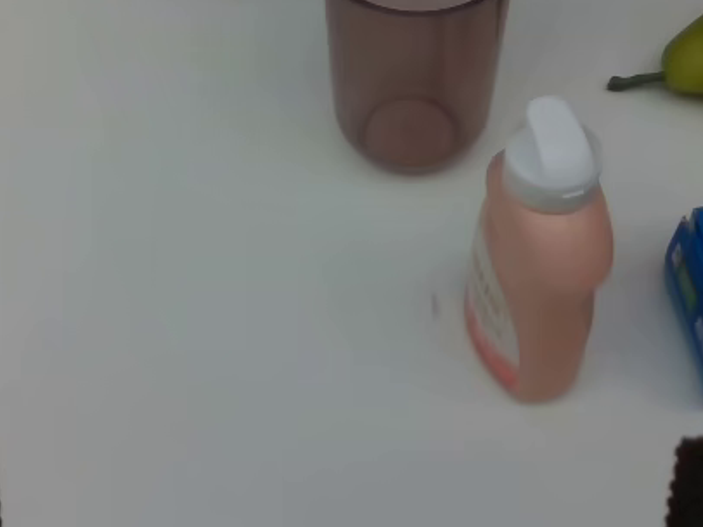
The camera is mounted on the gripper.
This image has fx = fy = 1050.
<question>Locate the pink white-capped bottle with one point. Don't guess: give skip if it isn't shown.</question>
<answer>539,266</answer>
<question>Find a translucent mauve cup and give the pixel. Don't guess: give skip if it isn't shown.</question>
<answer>418,30</answer>
